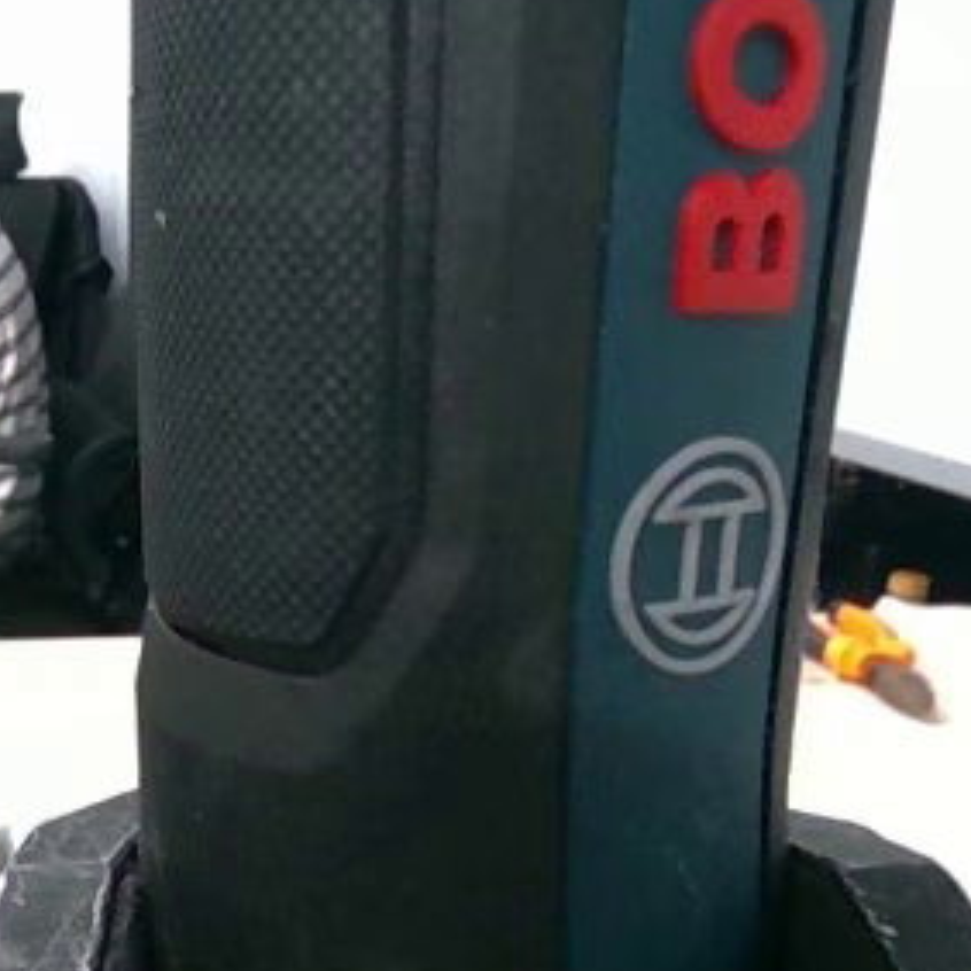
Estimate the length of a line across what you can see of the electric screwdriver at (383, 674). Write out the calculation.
True size ≈ 3.3 cm
Edge pixels: (143, 672), (794, 680)
Size in the image = sqrt((794 - 143)^2 + (680 - 672)^2) = 651 px
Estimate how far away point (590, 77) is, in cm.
5.5
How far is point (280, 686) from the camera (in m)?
0.07
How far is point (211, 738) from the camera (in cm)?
6.9
